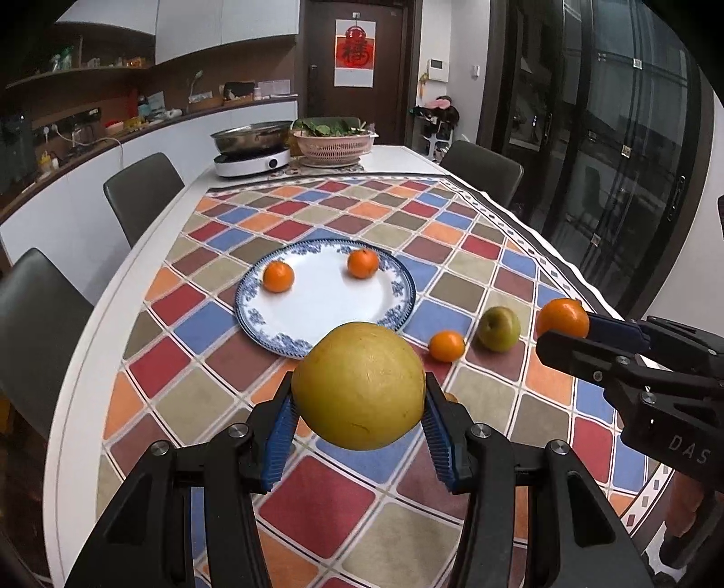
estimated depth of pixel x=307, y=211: 53.0 centimeters
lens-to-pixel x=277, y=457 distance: 7.5 centimeters
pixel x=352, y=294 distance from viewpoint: 34.3 centimeters
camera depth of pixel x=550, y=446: 6.2 centimeters
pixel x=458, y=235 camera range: 48.1 centimeters
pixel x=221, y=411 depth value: 22.3 centimeters
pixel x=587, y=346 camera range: 9.6 centimeters
